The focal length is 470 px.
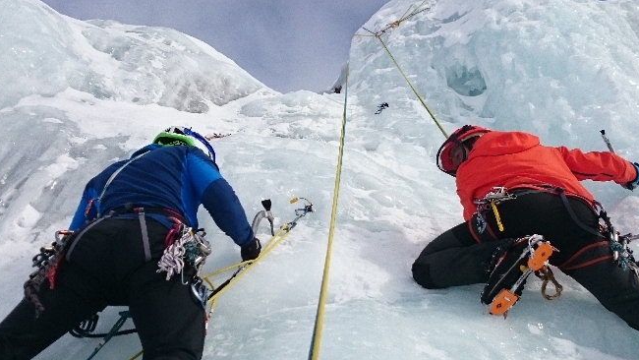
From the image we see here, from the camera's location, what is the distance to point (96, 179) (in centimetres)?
251

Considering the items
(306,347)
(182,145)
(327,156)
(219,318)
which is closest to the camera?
(306,347)

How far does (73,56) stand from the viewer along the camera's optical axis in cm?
616

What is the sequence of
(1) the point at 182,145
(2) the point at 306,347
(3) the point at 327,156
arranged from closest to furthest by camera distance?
(2) the point at 306,347 < (1) the point at 182,145 < (3) the point at 327,156

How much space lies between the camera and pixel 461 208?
4019mm

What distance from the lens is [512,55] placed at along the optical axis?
19.4ft

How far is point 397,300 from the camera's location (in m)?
2.42

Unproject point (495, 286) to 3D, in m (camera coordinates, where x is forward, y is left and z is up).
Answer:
(2.18, -0.83, -0.50)

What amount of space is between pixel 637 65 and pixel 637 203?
2.49 m

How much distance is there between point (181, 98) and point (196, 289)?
5.79 meters

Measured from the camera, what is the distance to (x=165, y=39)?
950cm

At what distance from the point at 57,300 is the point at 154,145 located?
47.2 inches

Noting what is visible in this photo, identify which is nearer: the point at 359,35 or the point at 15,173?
the point at 15,173

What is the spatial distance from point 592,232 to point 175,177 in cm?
208

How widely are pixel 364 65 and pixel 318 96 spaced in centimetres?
233

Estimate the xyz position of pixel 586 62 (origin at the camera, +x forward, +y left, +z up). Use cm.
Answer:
(483, -271, 119)

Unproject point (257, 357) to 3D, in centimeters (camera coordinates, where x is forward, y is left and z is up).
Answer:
(190, 26, -73)

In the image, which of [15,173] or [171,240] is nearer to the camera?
[171,240]

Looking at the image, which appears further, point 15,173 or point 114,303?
point 15,173

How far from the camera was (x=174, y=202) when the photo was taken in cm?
234

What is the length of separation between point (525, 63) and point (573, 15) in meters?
0.93

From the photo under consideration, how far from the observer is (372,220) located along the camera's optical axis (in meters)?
3.45

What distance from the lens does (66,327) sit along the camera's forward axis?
6.14 ft
